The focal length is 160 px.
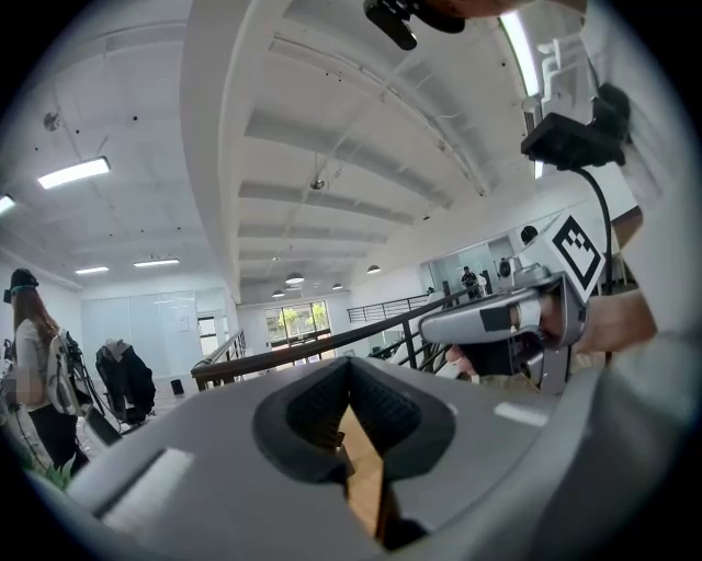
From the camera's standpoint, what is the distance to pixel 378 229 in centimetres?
570.2

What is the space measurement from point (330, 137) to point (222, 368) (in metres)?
2.883

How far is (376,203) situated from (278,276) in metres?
4.747

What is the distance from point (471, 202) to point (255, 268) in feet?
24.747

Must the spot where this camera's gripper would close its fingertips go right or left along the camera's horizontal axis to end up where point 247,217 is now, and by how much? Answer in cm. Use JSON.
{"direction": "left", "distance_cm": 241.7}

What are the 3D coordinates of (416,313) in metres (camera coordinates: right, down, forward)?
(0.645, 0.326, 1.508)

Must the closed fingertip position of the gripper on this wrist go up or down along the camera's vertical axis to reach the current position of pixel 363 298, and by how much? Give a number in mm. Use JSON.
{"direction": "down", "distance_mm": 686}

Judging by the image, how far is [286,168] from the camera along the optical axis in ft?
8.067

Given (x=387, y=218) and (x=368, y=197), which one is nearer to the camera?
(x=368, y=197)

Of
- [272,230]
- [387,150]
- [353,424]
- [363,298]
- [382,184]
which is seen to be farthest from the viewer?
[363,298]

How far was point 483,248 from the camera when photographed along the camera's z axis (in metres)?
4.935

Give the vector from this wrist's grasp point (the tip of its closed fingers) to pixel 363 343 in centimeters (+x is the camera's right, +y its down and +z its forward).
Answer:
(66.3, 289.1, 724.0)

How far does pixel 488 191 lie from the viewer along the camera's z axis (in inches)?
134.31

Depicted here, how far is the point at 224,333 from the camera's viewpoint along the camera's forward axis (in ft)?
13.918

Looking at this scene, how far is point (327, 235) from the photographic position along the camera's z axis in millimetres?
5032

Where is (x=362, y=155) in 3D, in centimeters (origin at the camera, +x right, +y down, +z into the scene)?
(22.9, -213.8, 242.0)

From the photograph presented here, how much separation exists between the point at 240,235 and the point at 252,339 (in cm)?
406.0

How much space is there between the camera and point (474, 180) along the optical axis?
2.943m

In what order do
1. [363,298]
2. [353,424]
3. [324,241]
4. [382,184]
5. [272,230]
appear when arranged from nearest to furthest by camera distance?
[353,424] < [382,184] < [272,230] < [324,241] < [363,298]

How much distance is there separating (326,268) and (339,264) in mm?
573

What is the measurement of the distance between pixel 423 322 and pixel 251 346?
23.324ft

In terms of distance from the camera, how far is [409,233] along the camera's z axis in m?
5.572

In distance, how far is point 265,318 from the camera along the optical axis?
237.53 inches

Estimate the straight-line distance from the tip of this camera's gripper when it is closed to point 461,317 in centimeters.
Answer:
8.8

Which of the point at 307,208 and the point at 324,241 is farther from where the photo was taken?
the point at 324,241

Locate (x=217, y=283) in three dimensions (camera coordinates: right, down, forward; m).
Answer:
(-3.928, 0.094, 4.194)

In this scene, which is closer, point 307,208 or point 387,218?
point 307,208
